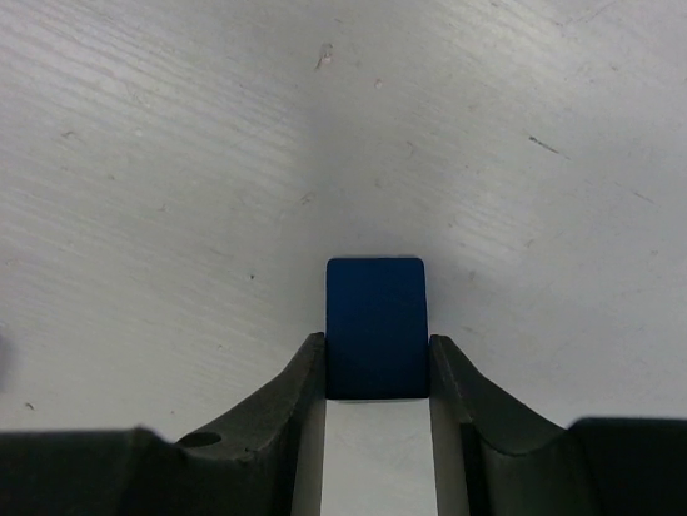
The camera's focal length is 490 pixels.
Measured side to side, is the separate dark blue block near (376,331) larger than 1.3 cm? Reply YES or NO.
YES
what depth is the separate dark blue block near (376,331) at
139 mm
